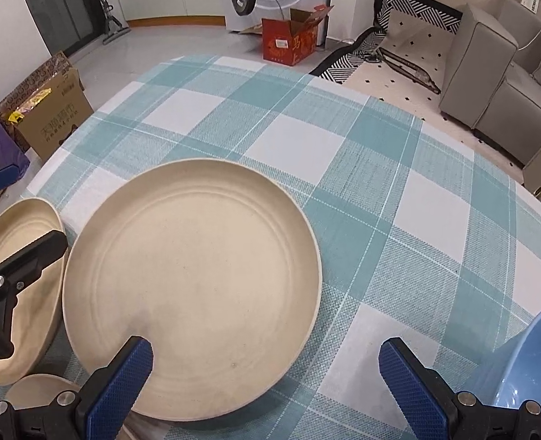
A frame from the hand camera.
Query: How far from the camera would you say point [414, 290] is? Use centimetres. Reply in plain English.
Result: Along the camera's viewing axis, point [414, 290] is 19.2cm out.
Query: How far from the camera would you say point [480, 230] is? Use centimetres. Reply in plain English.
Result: Along the camera's viewing axis, point [480, 230] is 22.0cm out.
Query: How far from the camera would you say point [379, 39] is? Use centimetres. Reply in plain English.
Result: Along the camera's viewing axis, point [379, 39] is 139.3cm out.
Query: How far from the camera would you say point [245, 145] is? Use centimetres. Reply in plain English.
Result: Along the camera's viewing axis, point [245, 145] is 26.9cm out.
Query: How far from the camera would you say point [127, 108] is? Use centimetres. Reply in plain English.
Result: Along the camera's viewing axis, point [127, 108] is 32.1cm out.
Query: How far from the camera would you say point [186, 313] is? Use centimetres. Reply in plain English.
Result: Along the camera's viewing axis, point [186, 313] is 18.6cm out.
